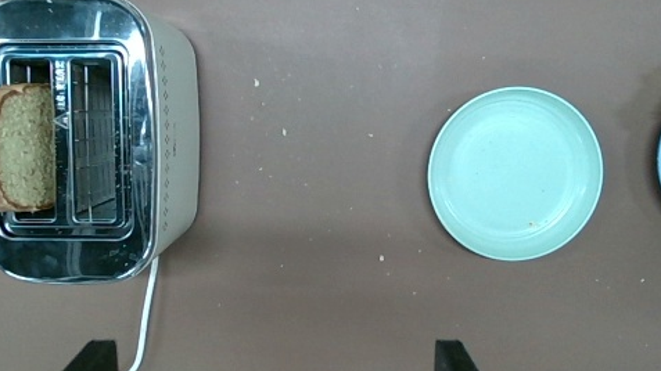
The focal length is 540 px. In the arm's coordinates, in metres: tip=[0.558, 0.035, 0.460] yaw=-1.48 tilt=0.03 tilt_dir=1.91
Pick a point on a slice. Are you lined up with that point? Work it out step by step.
Slice: pixel (13, 128)
Going straight down, the gripper lands at: (316, 163)
Offset right in the picture ≈ -0.236 m
Offset up in the picture ≈ 0.058 m
Picture right, in the arm's axes = (cos(yaw), sin(yaw)) = (cos(-1.48), sin(-1.48)) = (0.091, -0.996)
Picture up, in the arm's axes = (-sin(yaw), cos(yaw)) = (0.996, 0.091)
Move = offset right × picture right + offset up × picture up = -0.236 × (0.091, -0.996) + 0.058 × (0.996, 0.091) = (0.036, 0.240) m
New position = tip + move = (0.558, 0.035) + (0.036, 0.240) = (0.594, 0.275) m
Length of the move = √(0.036² + 0.240²) = 0.243 m
Lined up (within 0.02 m)? 0.243 ≥ 0.02, so no
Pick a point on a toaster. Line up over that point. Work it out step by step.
Toaster: pixel (118, 67)
Going straight down, the gripper lands at: (316, 163)
Offset right in the picture ≈ -0.157 m
Offset up in the picture ≈ 0.106 m
Picture right, in the arm's axes = (cos(yaw), sin(yaw)) = (cos(-1.48), sin(-1.48)) = (0.091, -0.996)
Picture up, in the arm's axes = (-sin(yaw), cos(yaw)) = (0.996, 0.091)
Move = offset right × picture right + offset up × picture up = -0.157 × (0.091, -0.996) + 0.106 × (0.996, 0.091) = (0.091, 0.166) m
New position = tip + move = (0.558, 0.035) + (0.091, 0.166) = (0.649, 0.201) m
Length of the move = √(0.091² + 0.166²) = 0.189 m
Lined up already (within 0.02 m)? 0.189 ≥ 0.02, so no
